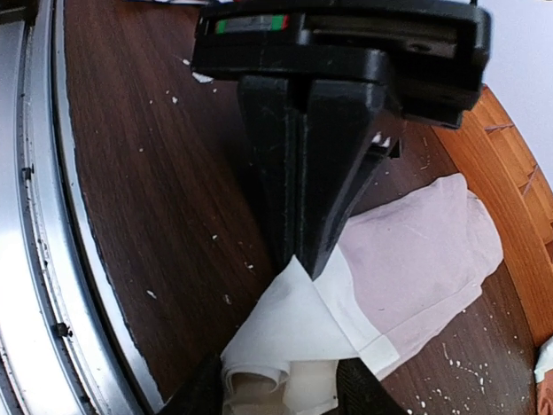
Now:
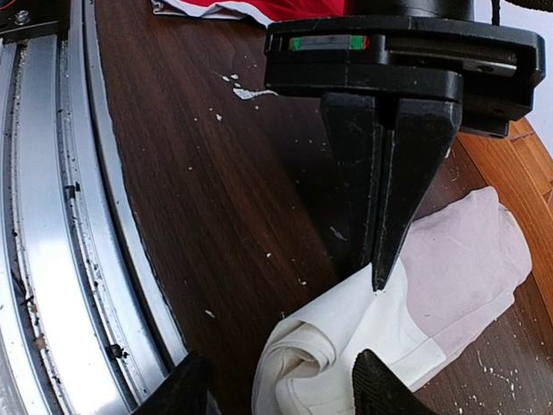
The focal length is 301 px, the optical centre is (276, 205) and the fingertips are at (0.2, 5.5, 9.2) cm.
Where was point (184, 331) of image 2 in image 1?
[126, 311]
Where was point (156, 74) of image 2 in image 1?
[116, 57]
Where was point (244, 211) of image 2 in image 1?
[192, 193]
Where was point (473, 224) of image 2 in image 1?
[437, 213]
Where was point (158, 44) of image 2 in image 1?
[122, 29]
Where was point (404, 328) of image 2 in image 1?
[354, 324]
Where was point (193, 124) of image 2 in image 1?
[148, 107]
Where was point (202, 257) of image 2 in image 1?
[146, 238]
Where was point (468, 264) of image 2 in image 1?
[429, 255]
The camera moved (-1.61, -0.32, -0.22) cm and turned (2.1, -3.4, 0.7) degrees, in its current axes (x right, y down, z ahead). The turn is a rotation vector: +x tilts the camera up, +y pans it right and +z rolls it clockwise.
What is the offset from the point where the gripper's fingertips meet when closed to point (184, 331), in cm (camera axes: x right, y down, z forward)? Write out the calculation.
Same point in image 1: (126, 311)
Lens distortion: too large to triangulate
Depth ≈ 10.6 cm
Right of the camera ≈ -3.5 cm
Down from the camera ≈ 4.9 cm
From the fingertips = (right, down, depth) − fingertips = (-3.5, 4.9, 10.6) − (0.2, 5.5, 9.2) = (-3.7, -0.6, 1.4) cm
Between the fingers? no
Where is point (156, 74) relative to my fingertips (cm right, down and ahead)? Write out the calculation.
Same point in image 1: (116, 57)
Lens distortion: too large to triangulate
Depth ≈ 16.2 cm
Right of the camera ≈ -7.3 cm
Down from the camera ≈ -8.0 cm
From the fingertips = (right, down, depth) − fingertips = (-7.3, -8.0, 16.2) − (0.2, 5.5, 9.2) = (-7.5, -13.5, 7.0) cm
Between the fingers? no
